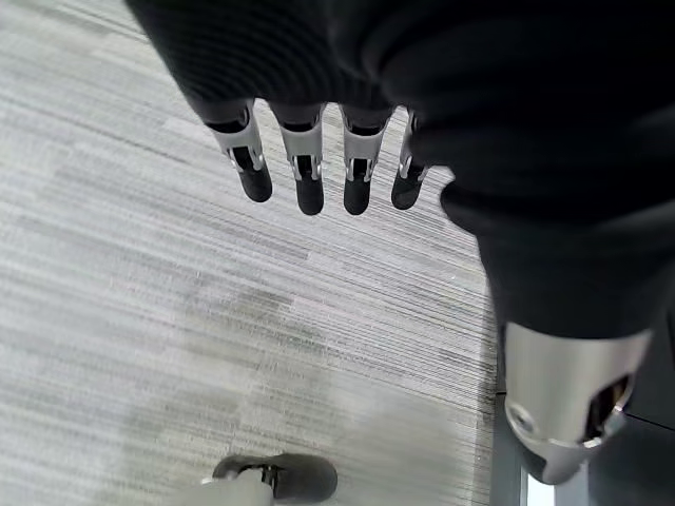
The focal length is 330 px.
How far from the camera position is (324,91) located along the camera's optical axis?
0.247 feet

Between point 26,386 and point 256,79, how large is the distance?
1.898ft

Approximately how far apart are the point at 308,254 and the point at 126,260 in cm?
28.0

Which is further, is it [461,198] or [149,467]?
[149,467]

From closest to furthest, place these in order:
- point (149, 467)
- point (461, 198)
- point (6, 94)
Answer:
point (461, 198) → point (149, 467) → point (6, 94)

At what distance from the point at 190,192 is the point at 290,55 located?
1.845 ft

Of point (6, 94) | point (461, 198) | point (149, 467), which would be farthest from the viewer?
point (6, 94)

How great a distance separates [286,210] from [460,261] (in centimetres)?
35.7

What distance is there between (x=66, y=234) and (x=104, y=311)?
0.134 metres

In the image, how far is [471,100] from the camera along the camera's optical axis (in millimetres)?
52

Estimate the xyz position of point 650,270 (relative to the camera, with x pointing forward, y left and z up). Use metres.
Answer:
(0.051, -0.047, 0.000)

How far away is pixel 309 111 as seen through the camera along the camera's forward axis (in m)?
0.117

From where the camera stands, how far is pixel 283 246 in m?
0.575

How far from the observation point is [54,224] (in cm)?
49.6

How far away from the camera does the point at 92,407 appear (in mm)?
449

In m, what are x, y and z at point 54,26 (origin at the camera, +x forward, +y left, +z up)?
(0.585, 0.525, 0.443)

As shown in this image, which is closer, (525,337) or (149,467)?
(525,337)

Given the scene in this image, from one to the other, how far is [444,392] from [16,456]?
61.6cm

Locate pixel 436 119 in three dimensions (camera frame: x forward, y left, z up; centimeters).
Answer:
(5.8, -1.6, 2.7)

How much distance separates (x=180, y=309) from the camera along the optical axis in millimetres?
505

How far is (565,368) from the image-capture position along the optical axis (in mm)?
61

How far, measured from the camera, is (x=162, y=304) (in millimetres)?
502
